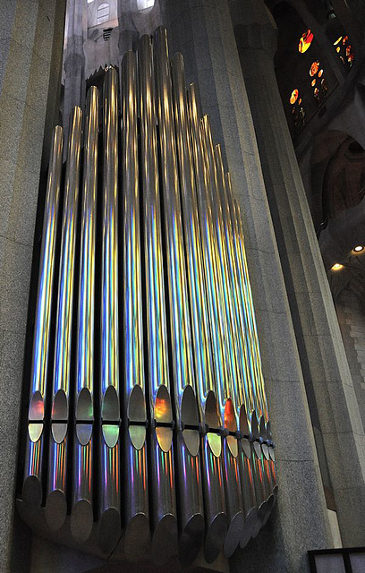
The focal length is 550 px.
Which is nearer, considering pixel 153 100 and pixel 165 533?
pixel 165 533

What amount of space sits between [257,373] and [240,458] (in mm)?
719

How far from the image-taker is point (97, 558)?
276cm

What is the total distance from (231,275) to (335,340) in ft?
15.0

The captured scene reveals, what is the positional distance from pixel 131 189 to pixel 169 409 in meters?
1.57

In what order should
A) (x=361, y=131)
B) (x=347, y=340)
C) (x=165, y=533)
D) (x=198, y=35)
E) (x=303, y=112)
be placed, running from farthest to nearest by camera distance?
1. (x=347, y=340)
2. (x=303, y=112)
3. (x=361, y=131)
4. (x=198, y=35)
5. (x=165, y=533)

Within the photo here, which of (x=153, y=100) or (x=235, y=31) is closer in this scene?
(x=153, y=100)

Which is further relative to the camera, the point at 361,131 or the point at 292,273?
the point at 361,131

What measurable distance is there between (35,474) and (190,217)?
1995 millimetres

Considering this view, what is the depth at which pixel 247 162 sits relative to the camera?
5145 millimetres

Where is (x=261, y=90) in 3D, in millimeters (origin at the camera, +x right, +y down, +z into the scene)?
(1481, -3657, 10352)

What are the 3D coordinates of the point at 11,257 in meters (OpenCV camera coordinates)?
(-1.01, -0.17, 3.25)

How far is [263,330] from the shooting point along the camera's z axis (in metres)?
4.14

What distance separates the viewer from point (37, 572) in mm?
2766

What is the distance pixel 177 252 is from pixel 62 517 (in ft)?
5.55

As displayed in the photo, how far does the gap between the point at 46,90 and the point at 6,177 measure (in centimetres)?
104

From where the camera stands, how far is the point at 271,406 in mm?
3797

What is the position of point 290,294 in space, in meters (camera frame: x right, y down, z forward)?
(1.59, 0.11, 8.15)

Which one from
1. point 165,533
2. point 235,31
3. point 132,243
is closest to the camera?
point 165,533

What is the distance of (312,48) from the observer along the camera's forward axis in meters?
15.6

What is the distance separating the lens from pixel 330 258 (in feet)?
53.8

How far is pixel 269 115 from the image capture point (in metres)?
10.1

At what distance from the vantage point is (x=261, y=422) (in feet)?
10.9
